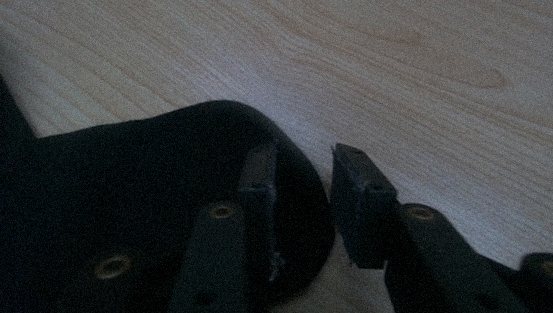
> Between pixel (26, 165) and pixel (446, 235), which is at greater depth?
Pixel (26, 165)
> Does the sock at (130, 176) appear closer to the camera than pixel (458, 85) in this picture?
Yes
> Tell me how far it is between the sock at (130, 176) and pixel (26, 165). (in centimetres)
5.3 centimeters
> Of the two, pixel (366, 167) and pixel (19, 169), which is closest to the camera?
Pixel (366, 167)
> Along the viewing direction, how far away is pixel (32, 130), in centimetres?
12.3 centimeters
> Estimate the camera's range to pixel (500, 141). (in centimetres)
12.0 centimeters
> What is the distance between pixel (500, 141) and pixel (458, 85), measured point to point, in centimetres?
3.1 centimeters
